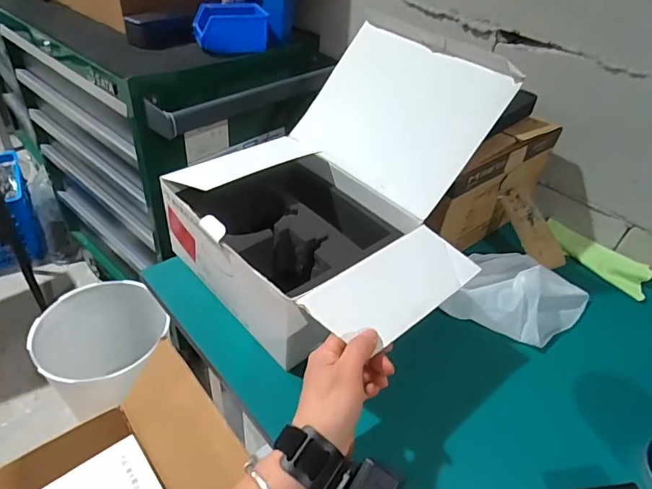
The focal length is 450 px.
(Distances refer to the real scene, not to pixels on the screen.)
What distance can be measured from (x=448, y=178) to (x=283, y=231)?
21.1 centimetres

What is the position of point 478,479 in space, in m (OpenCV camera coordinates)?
(0.149, 0.230, 0.443)

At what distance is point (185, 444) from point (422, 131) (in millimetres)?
703

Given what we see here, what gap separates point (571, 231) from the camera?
2.503 ft

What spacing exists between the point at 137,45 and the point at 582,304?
896mm

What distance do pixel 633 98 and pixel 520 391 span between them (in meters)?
0.45

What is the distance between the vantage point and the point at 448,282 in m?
0.49

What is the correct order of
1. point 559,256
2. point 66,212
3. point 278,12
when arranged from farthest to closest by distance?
1. point 66,212
2. point 278,12
3. point 559,256

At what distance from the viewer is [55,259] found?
1.62 m

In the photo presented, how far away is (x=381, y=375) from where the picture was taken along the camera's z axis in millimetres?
411

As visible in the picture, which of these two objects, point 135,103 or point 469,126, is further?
point 135,103

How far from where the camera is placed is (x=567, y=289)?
63.3 centimetres

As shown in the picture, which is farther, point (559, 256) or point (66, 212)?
point (66, 212)

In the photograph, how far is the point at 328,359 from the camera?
0.39m

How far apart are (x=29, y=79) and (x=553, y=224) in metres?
1.25

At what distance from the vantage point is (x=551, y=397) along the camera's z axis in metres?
0.53

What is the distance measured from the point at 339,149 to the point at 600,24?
406 millimetres

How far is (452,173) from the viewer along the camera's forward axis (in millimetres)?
549

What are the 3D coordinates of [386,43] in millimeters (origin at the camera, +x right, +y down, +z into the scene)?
(86, -284, 639)

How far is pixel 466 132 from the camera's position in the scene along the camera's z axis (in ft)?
1.81

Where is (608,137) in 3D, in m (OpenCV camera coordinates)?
(0.424, -0.161, 0.681)

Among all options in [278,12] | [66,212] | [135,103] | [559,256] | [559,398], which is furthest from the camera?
[66,212]

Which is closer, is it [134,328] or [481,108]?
[481,108]
